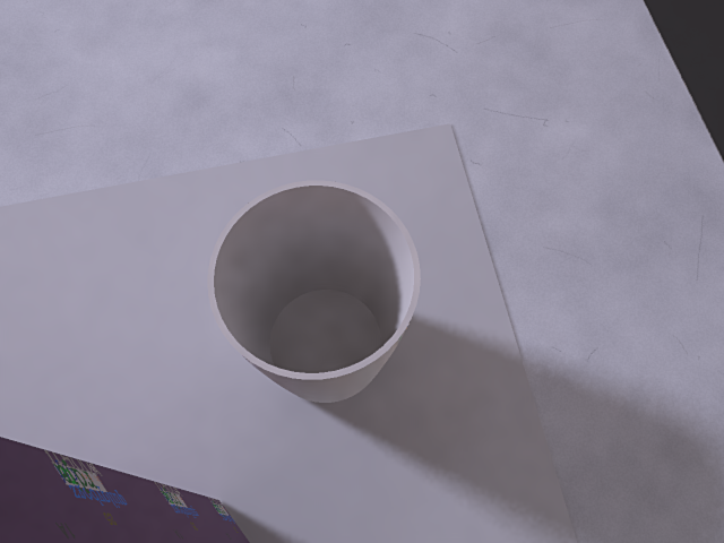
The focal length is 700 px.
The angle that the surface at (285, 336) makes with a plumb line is 90 degrees.
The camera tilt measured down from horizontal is 69 degrees.
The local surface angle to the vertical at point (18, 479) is 0 degrees.
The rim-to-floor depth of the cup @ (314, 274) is 8.1 cm.
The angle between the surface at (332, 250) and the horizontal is 84 degrees.
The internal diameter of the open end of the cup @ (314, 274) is 6.3 cm.
